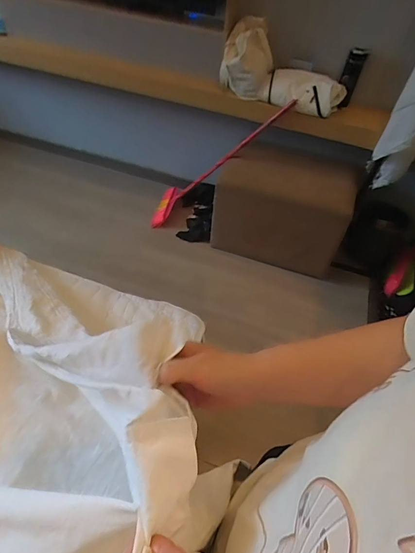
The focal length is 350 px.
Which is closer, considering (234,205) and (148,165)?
(234,205)

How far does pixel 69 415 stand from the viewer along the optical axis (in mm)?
703

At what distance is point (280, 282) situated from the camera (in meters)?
1.67

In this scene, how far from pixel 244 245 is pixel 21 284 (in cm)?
116.7

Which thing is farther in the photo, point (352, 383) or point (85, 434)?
point (85, 434)

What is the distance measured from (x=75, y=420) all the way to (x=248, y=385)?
509 mm

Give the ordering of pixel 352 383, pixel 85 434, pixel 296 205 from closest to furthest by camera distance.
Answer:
1. pixel 352 383
2. pixel 85 434
3. pixel 296 205

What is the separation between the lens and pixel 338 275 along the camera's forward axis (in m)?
1.80

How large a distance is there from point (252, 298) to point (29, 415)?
3.561ft

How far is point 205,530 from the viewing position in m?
0.31

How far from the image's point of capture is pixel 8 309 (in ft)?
2.62

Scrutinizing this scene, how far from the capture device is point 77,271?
182.0cm

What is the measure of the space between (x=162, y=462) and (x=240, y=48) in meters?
1.42

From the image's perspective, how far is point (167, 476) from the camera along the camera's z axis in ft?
0.82

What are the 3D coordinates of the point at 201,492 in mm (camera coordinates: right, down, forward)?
(-7, 233, 376)

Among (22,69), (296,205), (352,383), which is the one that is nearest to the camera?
(352,383)

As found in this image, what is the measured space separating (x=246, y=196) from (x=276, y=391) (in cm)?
130.8

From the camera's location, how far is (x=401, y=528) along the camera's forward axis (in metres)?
0.14

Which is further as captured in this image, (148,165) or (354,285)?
(148,165)

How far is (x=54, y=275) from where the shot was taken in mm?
937

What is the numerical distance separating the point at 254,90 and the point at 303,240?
73.0 centimetres

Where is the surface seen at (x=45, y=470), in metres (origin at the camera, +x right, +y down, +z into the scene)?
(-0.305, 0.366, 0.654)

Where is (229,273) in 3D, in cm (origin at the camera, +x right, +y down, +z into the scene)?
(10.6, -1.5, 170.1)
